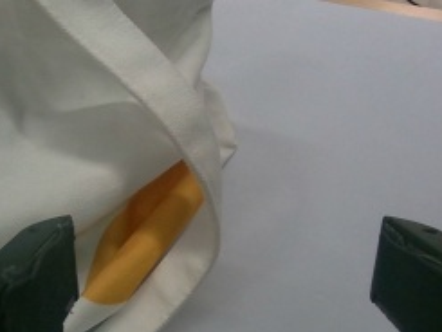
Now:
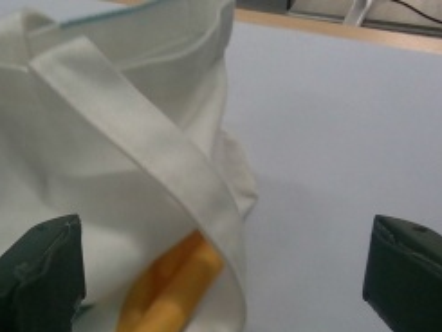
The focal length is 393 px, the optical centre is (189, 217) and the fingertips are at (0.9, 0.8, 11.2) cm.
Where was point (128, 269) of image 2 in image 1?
[107, 202]
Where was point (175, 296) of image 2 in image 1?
[153, 230]
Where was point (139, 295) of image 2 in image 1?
[116, 233]
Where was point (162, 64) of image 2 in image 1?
out of view
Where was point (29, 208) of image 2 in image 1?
[4, 140]
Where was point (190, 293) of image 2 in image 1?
[167, 227]
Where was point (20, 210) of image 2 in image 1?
out of view
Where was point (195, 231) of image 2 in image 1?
[179, 164]
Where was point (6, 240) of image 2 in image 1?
out of view
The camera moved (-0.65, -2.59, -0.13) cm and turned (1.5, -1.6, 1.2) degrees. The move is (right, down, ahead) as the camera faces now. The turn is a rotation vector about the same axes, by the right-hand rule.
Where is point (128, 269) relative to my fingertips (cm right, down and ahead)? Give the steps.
Same point in image 1: (107, 202)
Lens distortion: small
Without the rotation = (107, 202) rotated by (-1.5, 1.6, -1.2) degrees = (118, 214)
Shift in y = 214 − 269 = -55 px
Pixels from centre = 214 − 217 = -3 px
Depth = (focal length × move down − pixels from centre × move ahead) / shift = (393 × (-2.59) − (-3) × (-0.13)) / (-55) = (-1017.87 − 0.39) / (-55) = -1018.26 / (-55) = 18.5 cm
Right of the camera = (x − centre x) × depth / focal length = (128 − 189) × 18.5 / 393 = -2.9 cm
Down from the camera = (y − centre y) × depth / focal length = (269 − 217) × 18.5 / 393 = 2.4 cm
From the fingertips = (right, down, depth) − fingertips = (-2.9, 2.4, 18.5) − (0.9, 0.8, 11.2) = (-3.8, 1.6, 7.3) cm
If I closed now, would that point be between the fingertips? no
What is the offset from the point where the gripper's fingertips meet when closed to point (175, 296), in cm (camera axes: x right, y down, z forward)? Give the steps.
Same point in image 1: (153, 230)
Lens distortion: small
Without the rotation = (153, 230) rotated by (-1.5, 1.6, -1.2) degrees = (164, 241)
Shift in y = 241 − 296 = -55 px
Pixels from centre = 241 − 217 = 24 px
Depth = (focal length × move down − pixels from centre × move ahead) / shift = (393 × (-2.59) − 24 × (-0.13)) / (-55) = (-1017.87 − (-3.12)) / (-55) = -1014.75 / (-55) = 18.4 cm
Right of the camera = (x − centre x) × depth / focal length = (175 − 189) × 18.4 / 393 = -0.7 cm
Down from the camera = (y − centre y) × depth / focal length = (296 − 217) × 18.4 / 393 = 3.7 cm
From the fingertips = (right, down, depth) − fingertips = (-0.7, 3.7, 18.4) − (0.9, 0.8, 11.2) = (-1.6, 2.9, 7.2) cm
If I closed now, would that point be between the fingertips? no
